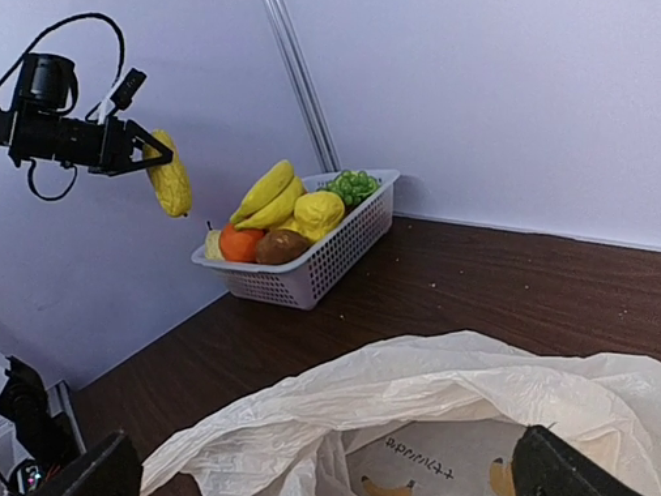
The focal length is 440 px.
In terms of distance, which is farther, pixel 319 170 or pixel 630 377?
pixel 319 170

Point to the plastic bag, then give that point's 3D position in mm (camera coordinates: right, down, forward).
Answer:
[485, 384], at (100, 89, 266)

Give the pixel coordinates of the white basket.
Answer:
[329, 266]

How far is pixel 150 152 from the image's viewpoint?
534 millimetres

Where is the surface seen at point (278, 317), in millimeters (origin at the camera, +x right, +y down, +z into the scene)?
(-81, 110, 691)

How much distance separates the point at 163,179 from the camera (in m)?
0.545

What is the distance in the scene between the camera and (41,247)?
2.101 ft

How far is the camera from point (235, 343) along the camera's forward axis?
66.1 centimetres

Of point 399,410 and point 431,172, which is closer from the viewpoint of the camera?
point 399,410

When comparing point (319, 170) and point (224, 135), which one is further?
point (319, 170)

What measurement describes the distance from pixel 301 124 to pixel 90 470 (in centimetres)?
94.7

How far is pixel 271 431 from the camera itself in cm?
27.7

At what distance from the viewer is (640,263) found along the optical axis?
1.646ft

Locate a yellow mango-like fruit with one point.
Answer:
[171,176]

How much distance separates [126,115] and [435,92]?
544 millimetres

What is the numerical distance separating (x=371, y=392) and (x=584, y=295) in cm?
35.9

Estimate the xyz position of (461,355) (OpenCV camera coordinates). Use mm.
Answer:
(95, 79, 307)

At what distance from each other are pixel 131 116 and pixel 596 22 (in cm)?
75.2

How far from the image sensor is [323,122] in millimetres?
960

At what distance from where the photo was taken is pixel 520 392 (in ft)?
0.843
